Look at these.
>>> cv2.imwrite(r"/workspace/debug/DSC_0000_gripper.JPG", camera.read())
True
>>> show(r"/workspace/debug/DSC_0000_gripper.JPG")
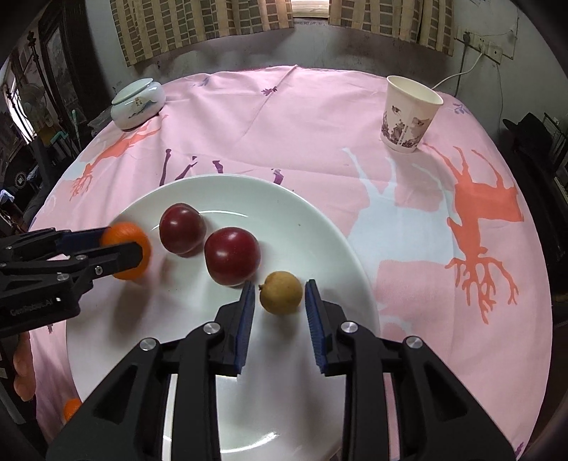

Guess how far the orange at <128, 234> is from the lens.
14 cm

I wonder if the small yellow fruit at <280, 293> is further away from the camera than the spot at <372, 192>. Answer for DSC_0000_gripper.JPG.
no

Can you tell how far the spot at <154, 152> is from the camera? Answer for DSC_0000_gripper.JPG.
28 cm

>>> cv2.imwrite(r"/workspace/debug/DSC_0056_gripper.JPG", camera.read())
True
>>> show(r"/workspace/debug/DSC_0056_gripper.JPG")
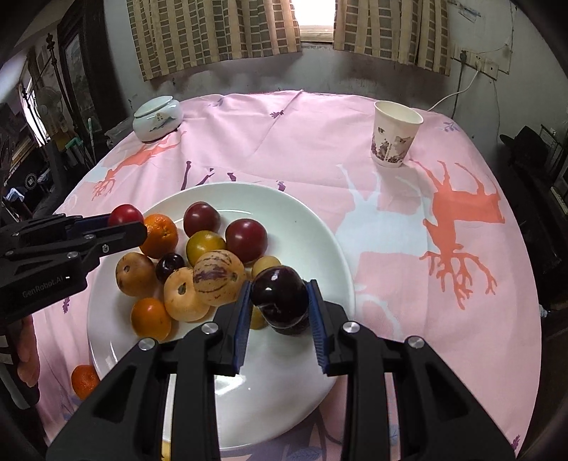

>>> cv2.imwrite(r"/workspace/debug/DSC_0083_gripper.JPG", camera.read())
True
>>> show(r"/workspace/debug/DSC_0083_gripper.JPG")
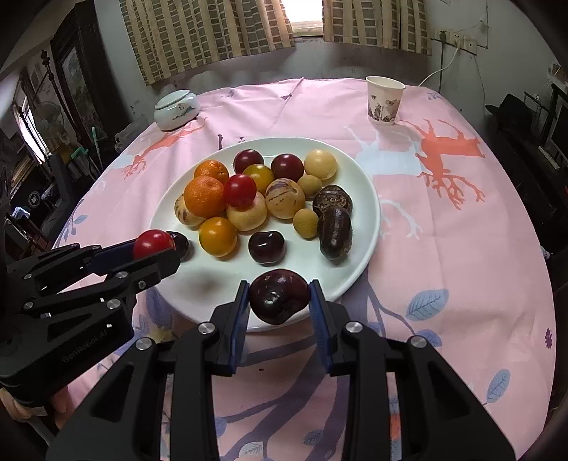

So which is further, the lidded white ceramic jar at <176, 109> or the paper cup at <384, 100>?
the lidded white ceramic jar

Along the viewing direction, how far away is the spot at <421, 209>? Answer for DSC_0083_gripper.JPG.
21 cm

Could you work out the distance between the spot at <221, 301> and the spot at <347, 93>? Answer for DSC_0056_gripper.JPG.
102 cm

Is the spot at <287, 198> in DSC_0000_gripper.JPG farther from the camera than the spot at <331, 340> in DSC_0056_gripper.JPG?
yes

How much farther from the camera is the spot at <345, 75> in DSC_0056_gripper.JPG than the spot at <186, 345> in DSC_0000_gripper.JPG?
68 cm

